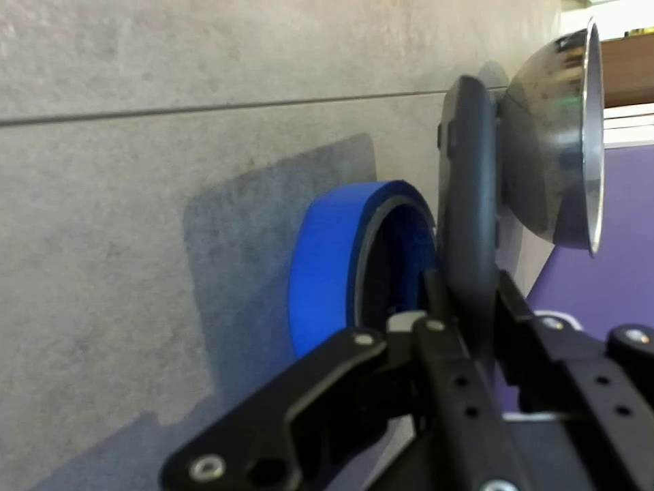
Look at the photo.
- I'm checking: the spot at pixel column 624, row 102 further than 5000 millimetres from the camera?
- no
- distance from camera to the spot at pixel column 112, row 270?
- It's about 125 millimetres away.
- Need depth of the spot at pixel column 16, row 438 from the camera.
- It's about 109 millimetres away.
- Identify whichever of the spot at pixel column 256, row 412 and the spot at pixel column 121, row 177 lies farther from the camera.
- It's the spot at pixel column 121, row 177.
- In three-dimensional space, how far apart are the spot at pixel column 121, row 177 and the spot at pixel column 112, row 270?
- approx 23 millimetres
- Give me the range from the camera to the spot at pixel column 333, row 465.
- Around 111 millimetres.
